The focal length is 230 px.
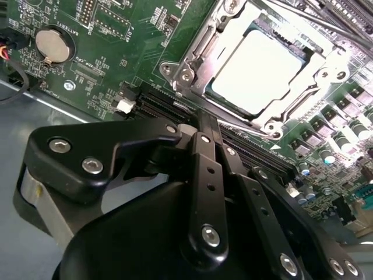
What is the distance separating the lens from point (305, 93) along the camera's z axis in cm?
14.7

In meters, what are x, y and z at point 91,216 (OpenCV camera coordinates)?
(-0.028, 0.023, 0.068)

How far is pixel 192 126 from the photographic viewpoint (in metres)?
0.147

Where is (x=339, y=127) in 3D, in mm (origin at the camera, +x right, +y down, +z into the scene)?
(112, -8, 166)

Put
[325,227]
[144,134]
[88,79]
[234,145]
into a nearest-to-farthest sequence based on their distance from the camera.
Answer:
[144,134]
[88,79]
[234,145]
[325,227]

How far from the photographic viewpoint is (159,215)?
2.75 inches

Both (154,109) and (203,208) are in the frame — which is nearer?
(203,208)

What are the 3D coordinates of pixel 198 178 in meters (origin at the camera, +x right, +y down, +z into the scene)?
(0.005, 0.014, 0.084)

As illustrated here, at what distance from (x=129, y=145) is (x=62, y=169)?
29 mm

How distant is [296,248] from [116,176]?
7.7cm

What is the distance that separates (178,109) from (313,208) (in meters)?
0.168

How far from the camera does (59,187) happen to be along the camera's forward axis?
6.8 centimetres

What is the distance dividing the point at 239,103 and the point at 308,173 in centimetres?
9.7

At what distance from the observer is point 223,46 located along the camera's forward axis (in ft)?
0.429

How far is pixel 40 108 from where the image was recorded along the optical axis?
15.7 centimetres

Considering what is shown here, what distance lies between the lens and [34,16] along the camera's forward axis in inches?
5.29

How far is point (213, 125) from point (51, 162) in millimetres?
97

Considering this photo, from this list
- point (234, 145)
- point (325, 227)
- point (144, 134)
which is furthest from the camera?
point (325, 227)

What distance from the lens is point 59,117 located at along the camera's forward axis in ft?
0.530

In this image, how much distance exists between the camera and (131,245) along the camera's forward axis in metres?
0.058

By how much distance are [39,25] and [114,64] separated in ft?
0.159

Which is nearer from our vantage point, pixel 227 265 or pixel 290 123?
pixel 227 265
